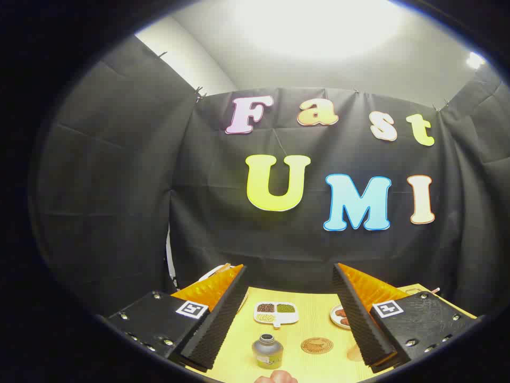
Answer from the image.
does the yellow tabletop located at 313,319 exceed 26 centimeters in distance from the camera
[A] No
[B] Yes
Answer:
[B]
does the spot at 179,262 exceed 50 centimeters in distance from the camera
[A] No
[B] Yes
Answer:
[B]
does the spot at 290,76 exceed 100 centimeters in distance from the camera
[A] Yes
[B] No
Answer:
[A]
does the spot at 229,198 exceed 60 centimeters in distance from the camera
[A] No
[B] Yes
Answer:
[B]
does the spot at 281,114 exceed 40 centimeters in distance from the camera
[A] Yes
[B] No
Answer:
[A]
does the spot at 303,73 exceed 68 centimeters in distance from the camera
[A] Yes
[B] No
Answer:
[A]
